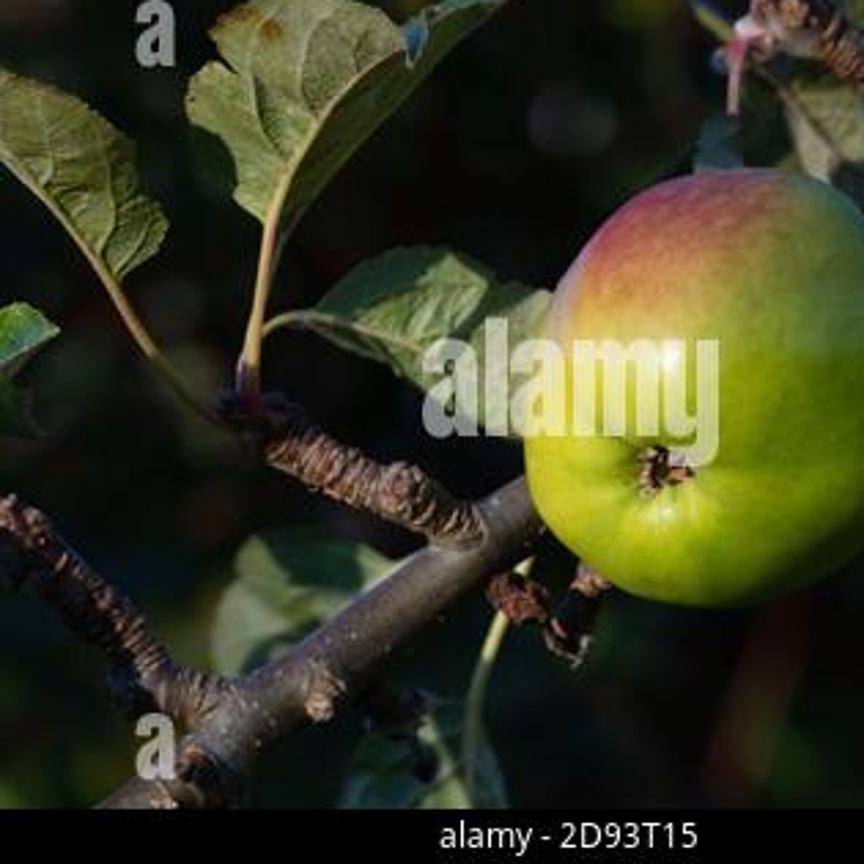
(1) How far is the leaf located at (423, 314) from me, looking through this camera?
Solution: 57.1 centimetres.
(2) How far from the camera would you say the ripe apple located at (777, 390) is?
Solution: 50.2 centimetres.
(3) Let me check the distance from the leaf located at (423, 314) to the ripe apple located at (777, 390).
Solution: 9.4 centimetres.
